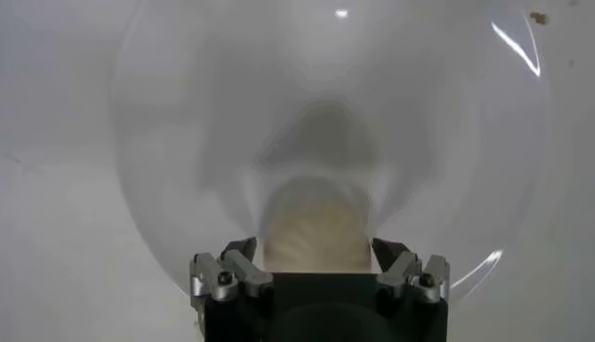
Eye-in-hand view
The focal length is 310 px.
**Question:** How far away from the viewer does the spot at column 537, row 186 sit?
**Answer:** About 260 mm.

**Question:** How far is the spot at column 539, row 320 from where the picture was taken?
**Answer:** About 272 mm.

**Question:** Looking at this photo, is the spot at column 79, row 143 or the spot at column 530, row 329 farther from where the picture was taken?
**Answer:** The spot at column 530, row 329.

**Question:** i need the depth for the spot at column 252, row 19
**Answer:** About 219 mm.

